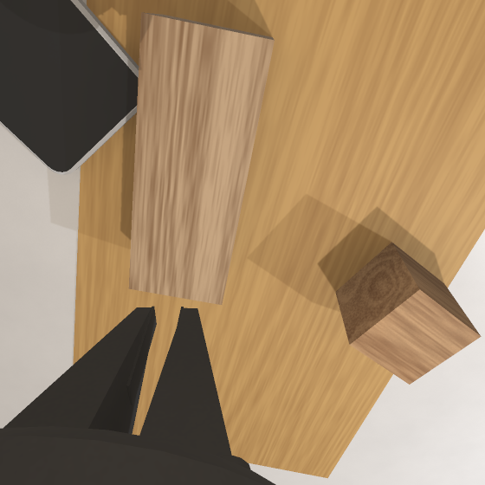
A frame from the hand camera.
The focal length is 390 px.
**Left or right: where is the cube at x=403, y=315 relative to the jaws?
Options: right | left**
right

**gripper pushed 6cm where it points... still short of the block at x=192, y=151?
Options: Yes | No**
Yes

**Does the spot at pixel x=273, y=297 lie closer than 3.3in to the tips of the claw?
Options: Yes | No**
No

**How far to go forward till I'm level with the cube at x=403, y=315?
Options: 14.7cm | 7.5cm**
7.5cm

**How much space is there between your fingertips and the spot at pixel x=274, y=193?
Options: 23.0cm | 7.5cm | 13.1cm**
13.1cm

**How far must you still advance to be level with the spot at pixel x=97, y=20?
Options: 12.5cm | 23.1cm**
12.5cm

